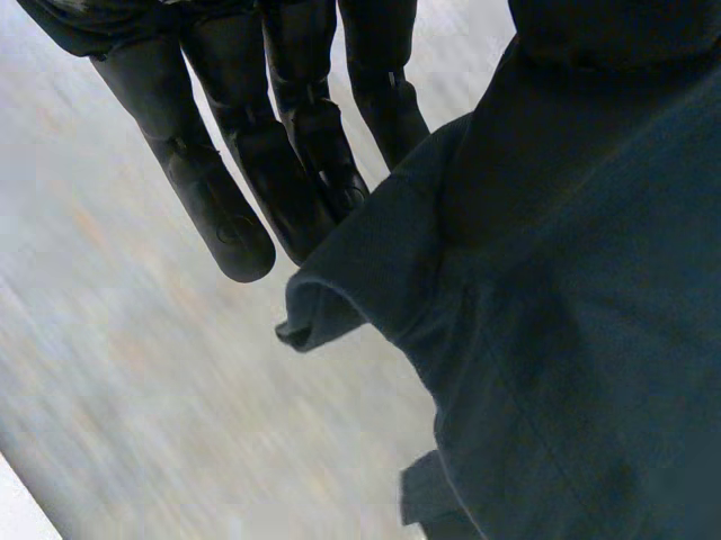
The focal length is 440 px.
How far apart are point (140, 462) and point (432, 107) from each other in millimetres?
600

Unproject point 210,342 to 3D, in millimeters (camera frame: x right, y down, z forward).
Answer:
(-190, 87, 555)

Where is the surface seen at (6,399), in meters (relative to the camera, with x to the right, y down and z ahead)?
(-0.427, 0.152, 0.527)

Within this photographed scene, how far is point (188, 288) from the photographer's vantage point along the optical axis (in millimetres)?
561

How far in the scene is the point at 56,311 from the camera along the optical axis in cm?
54.4

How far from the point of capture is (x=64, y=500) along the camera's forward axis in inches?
20.38

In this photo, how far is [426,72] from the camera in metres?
0.631

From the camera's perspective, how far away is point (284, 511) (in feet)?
1.762

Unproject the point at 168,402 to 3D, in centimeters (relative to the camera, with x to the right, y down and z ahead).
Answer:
(-23.8, 15.8, 54.1)

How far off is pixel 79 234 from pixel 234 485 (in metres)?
0.371

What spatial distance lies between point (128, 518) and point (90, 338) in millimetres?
221

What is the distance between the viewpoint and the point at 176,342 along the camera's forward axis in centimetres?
55.1

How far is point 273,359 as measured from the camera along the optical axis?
559mm

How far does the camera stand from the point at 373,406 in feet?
1.849

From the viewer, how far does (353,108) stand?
614 millimetres

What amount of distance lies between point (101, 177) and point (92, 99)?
0.355 ft

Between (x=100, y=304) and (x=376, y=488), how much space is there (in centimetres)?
41.6

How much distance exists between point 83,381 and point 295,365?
0.845ft
